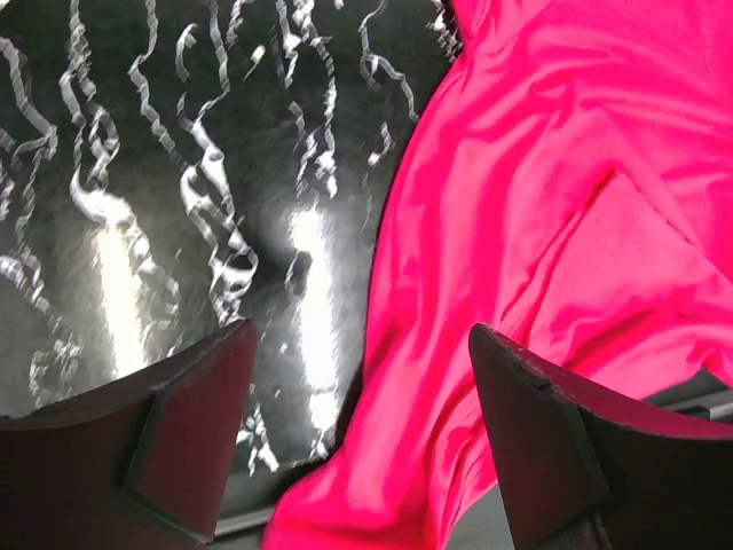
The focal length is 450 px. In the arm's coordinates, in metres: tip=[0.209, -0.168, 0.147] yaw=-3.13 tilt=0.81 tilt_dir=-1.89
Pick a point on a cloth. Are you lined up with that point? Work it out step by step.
Cloth: at (558, 214)
Going straight down, the gripper lands at: (293, 285)
Error right in the image ~ 0.195 m
Error up in the image ~ 0.048 m
Image right, in the arm's axes = (cos(yaw), sin(yaw)) = (cos(-3.13), sin(-3.13)) = (-1.000, -0.012)
Image up, in the arm's axes = (-sin(yaw), cos(yaw)) = (0.012, -1.000)
Move = error right * image right + error up * image up = 0.195 * (-1.000, -0.012) + 0.048 * (0.012, -1.000) = (-0.194, -0.050) m
Target = tip + move = (0.209, -0.168) + (-0.194, -0.050) = (0.015, -0.218) m
Distance to move = sqrt((-0.194)**2 + (-0.050)**2) = 0.200 m
Lined up (within 0.02 m)? 0.200 >= 0.02, so no
